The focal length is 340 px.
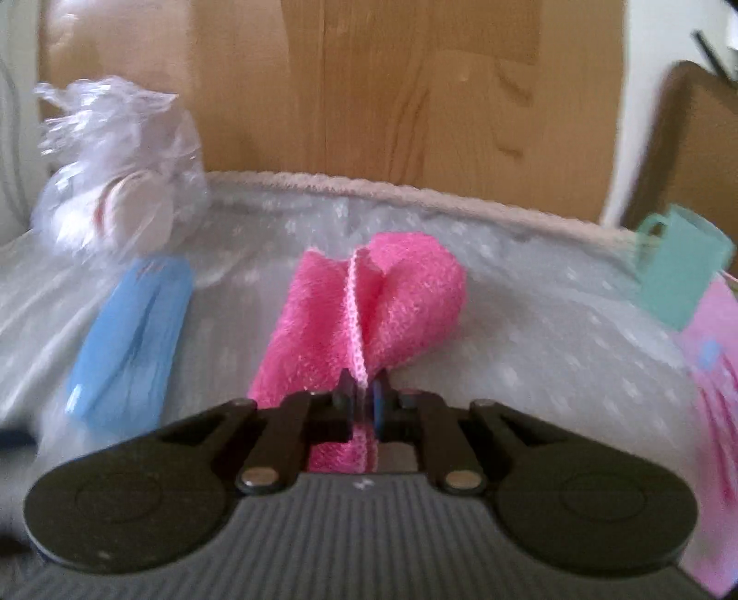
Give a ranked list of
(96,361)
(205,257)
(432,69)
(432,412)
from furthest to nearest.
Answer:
(205,257)
(432,69)
(96,361)
(432,412)

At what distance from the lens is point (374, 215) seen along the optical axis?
33.2 cm

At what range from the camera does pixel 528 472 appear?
54mm

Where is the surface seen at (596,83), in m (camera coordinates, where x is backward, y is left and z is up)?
(-0.216, -0.211, 0.201)

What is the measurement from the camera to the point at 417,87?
0.262 m

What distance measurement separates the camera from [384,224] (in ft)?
1.085

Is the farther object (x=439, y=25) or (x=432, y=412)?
(x=439, y=25)

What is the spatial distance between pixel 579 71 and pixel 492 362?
0.274m

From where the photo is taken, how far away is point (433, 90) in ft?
0.858

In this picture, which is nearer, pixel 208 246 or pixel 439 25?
pixel 439 25

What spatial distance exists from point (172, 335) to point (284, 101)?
0.813 ft

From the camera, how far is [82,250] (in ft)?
0.967

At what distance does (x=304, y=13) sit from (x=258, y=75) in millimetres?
78

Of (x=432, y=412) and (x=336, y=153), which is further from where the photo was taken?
(x=336, y=153)

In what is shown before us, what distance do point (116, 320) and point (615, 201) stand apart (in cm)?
42.2

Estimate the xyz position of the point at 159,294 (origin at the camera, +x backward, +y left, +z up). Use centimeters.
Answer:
(-19.1, 13.5, 0.3)

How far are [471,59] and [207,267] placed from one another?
0.298 metres

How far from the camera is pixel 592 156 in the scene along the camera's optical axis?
0.256 meters

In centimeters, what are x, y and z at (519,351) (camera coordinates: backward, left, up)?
(-19.9, -9.5, -3.2)

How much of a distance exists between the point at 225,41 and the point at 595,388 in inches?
17.16

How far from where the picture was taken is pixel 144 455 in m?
0.053

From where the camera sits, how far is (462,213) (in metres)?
0.310

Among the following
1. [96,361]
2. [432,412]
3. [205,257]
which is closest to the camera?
[432,412]
